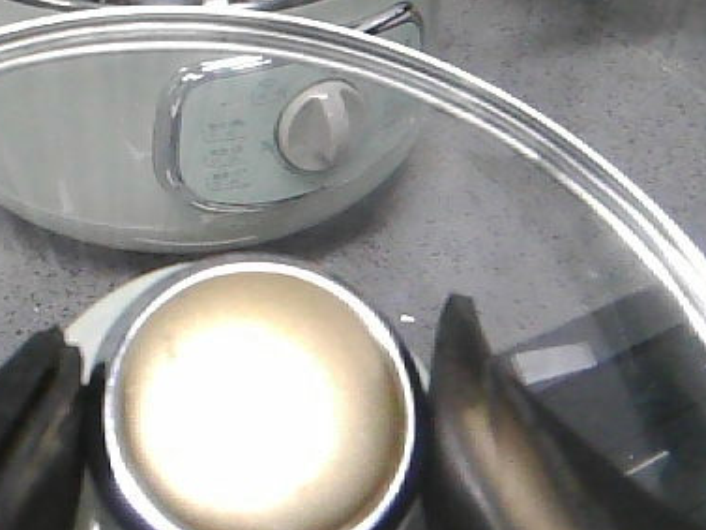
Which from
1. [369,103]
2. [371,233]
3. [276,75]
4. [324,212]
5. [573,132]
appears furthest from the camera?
[573,132]

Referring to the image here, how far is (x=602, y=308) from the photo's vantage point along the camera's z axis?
0.42 meters

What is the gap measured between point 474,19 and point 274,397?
1.657 ft

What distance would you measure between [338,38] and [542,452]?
0.13 metres

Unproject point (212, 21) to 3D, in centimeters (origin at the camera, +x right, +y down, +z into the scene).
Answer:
(-3.1, -5.4, 20.0)

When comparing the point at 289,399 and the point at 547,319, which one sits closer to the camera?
the point at 289,399

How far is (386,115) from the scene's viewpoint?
37.2 cm

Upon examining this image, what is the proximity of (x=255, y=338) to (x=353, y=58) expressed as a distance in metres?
0.11

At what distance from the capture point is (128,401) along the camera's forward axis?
4.28 inches

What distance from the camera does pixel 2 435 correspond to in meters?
0.09

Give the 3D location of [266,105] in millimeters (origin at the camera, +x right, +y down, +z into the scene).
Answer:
(-32, -59, 337)

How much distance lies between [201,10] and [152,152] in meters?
0.15

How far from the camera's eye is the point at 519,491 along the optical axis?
0.308 feet

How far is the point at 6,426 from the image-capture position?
0.09 metres

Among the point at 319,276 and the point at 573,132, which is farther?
the point at 573,132

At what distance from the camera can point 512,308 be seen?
41.3cm

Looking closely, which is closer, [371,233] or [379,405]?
[379,405]

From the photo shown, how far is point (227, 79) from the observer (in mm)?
326

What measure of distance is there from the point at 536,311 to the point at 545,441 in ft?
1.06

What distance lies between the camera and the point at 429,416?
11.5 centimetres

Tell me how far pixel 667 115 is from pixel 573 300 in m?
0.16

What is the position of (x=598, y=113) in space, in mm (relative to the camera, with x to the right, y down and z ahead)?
(134, -84, 515)

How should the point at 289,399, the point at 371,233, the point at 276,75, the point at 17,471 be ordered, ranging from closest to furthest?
the point at 17,471 → the point at 289,399 → the point at 276,75 → the point at 371,233
